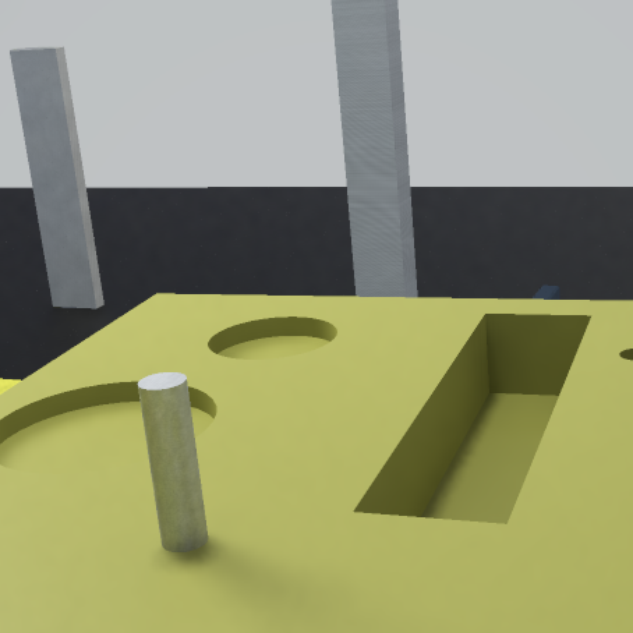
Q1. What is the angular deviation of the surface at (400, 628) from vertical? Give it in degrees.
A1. 90 deg.

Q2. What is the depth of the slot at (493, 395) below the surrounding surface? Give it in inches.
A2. 1 inch.

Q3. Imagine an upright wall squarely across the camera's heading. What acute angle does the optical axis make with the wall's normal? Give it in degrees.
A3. 17 deg.

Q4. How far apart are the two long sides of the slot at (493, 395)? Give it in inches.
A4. 1 inch.

